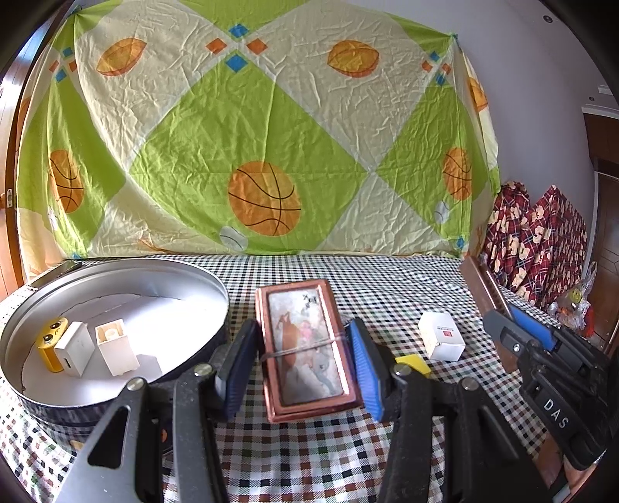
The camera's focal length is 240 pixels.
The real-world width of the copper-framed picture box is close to 4.0 centimeters.
